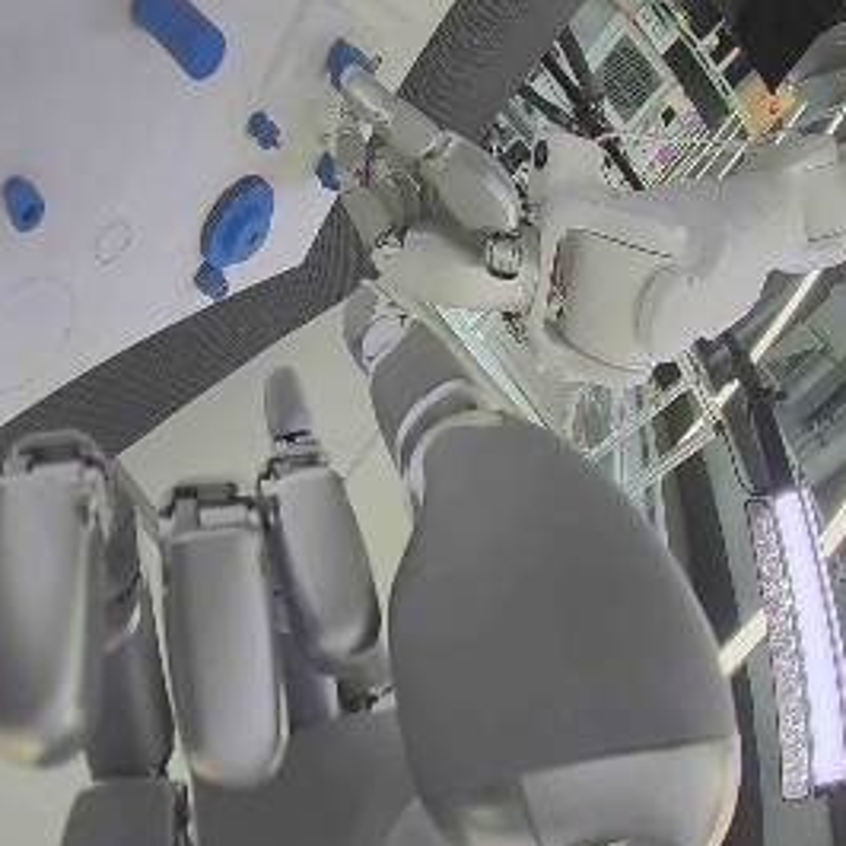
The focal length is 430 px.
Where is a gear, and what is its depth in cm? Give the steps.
Location: (240, 217)
Opposite edges: (206, 257), (271, 192)
Apparent size = sqrt((271 - 206)^2 + (257 - 192)^2) = 92 px
Physical size ≈ 5.8 cm
Depth = focal length * physical size / apparent size = 430 * 5.8 / 92 = 27.1 cm
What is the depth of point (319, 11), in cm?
18.3
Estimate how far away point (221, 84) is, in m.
0.176
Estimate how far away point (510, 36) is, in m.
0.406
